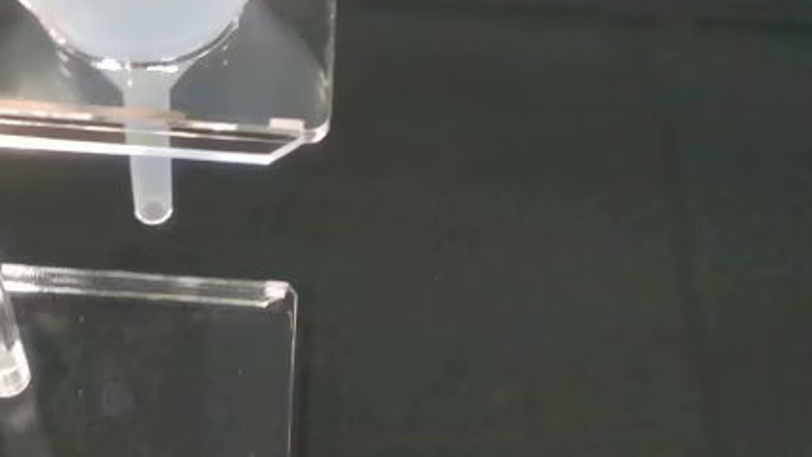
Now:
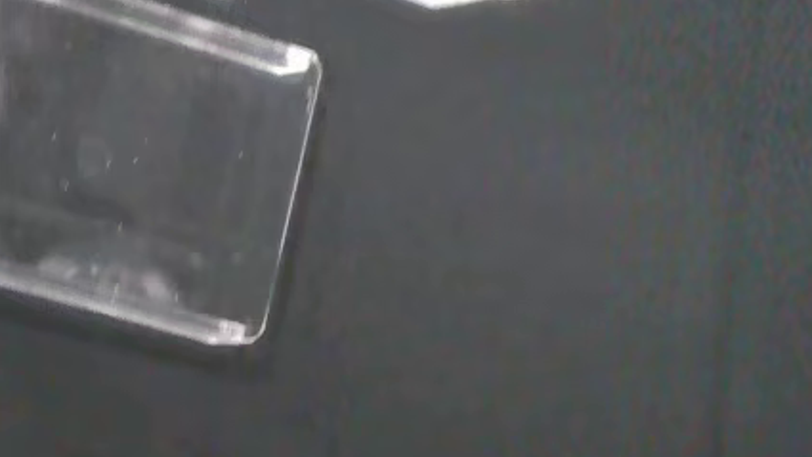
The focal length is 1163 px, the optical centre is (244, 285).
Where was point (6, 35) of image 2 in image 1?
[31, 322]
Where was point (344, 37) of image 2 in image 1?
[309, 266]
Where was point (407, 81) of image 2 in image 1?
[370, 289]
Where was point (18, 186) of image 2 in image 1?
[58, 438]
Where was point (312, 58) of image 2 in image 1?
[286, 287]
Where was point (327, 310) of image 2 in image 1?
out of view
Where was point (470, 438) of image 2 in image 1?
out of view
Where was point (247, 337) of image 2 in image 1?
out of view
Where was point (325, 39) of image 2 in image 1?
[294, 271]
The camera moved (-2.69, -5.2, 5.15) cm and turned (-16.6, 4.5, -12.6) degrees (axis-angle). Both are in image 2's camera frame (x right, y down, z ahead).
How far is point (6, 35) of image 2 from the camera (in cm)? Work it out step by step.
Match in image 1: (31, 322)
Lens distortion: small
Corrected for the turn = (31, 322) rotated by (16.6, -4.5, 12.6) degrees = (-40, -83)
Disparity in y = -83 − 35 = -118 px
Pixels from centre = -83 − 285 = -368 px
Depth = (focal length × move down − pixels from centre × move ahead) ÷ disparity = (1163 × (-5.2) − (-368) × 5.15) ÷ (-118) = (-6047.6 − (-1895.2)) ÷ (-118) = -4152.4 ÷ (-118) = 35.2 cm
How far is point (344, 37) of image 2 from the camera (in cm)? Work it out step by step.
Match in image 1: (309, 266)
Lens distortion: small
Corrected for the turn = (309, 266) rotated by (16.6, -4.5, 12.6) degrees = (260, -74)
Disparity in y = -74 − 37 = -111 px
Pixels from centre = -74 − 285 = -359 px
Depth = (focal length × move down − pixels from centre × move ahead) ÷ disparity = (1163 × (-5.2) − (-359) × 5.15) ÷ (-111) = (-6047.6 − (-1848.85)) ÷ (-111) = -4198.75 ÷ (-111) = 37.8 cm
